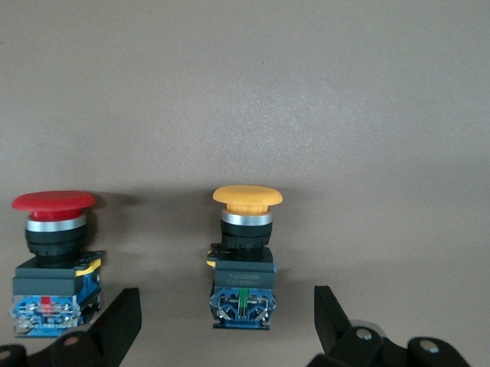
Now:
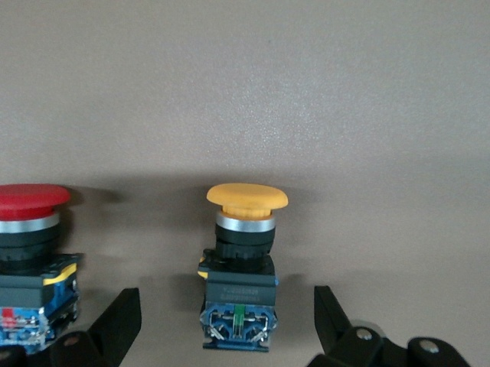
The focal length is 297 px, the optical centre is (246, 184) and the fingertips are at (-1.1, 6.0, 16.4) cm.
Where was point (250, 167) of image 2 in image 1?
[249, 171]
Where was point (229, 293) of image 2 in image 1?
[234, 278]
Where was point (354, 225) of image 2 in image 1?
[342, 220]
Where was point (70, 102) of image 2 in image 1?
[92, 119]
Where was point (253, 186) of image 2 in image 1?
[252, 187]
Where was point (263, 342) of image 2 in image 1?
[265, 322]
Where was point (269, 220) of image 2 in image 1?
[266, 215]
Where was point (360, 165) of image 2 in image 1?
[345, 167]
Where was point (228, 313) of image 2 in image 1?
[234, 296]
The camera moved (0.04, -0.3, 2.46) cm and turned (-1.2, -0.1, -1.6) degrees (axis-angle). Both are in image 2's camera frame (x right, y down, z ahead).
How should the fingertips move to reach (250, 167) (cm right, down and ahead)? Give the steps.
Match in image 1: (249, 171)
Lens distortion: small
Without the rotation = (249, 171) rotated by (1.2, 0.1, 1.6) degrees = (250, 165)
Shift in y = 165 - 167 = -2 px, too small to triangulate
Estimated depth ≈ 16.3 cm
Right of the camera = (x - centre x) * depth / focal length = (250 - 246) * 16.3 / 297 = 0.2 cm
Down from the camera = (y - centre y) * depth / focal length = (167 - 184) * 16.3 / 297 = -0.9 cm
Offset = (right, down, depth) - fingertips = (0.2, -0.9, 16.3) - (-1.1, 6.0, 16.4) = (1.3, -6.9, -0.1) cm
Between the fingers? no
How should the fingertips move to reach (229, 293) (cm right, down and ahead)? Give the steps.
Match in image 1: (234, 278)
Lens distortion: small
Without the rotation = (234, 278) rotated by (1.2, 0.1, 1.6) degrees = (232, 271)
Shift in y = 271 - 293 = -22 px
Pixels from centre = 271 - 184 = 87 px
Depth = (focal length * move down - pixels from centre * move ahead) / shift = (297 * (-0.3) - 87 * 2.46) / (-22) = (-89.1 - 214.02) / (-22) = -303.12 / (-22) = 13.8 cm
Right of the camera = (x - centre x) * depth / focal length = (229 - 246) * 13.8 / 297 = -0.8 cm
Down from the camera = (y - centre y) * depth / focal length = (293 - 184) * 13.8 / 297 = 5.1 cm
Offset = (right, down, depth) - fingertips = (-0.8, 5.1, 13.8) - (-1.1, 6.0, 16.4) = (0.3, -0.9, -2.6) cm
Between the fingers? maybe
